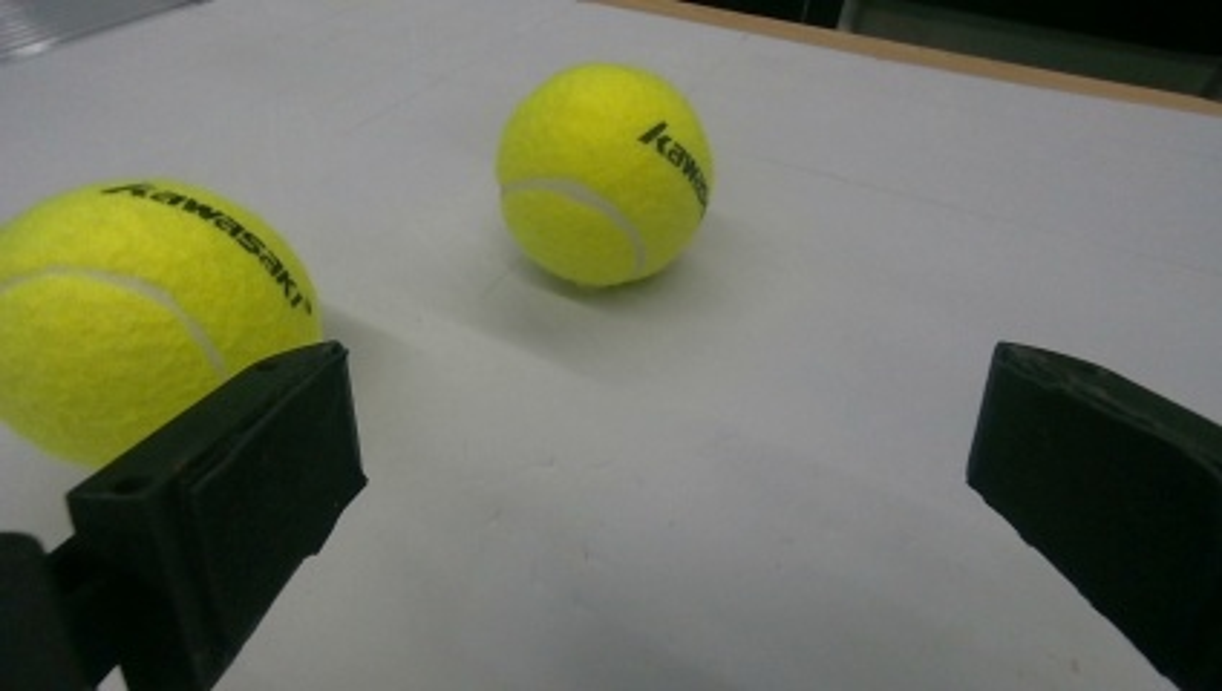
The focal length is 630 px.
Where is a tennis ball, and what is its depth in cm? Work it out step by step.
Pixel: (603, 159)
Endpoints: (586, 64), (622, 280)
Size in pixels = sqrt((622 - 586)**2 + (280 - 64)**2) = 219 px
Actual size ~ 6.1 cm
Distance from the camera = focal length * actual size / size in pixels = 630 * 6.1 / 219 = 17.5 cm
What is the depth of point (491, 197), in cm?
24.6
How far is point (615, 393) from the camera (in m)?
0.177
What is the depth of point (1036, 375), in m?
0.078
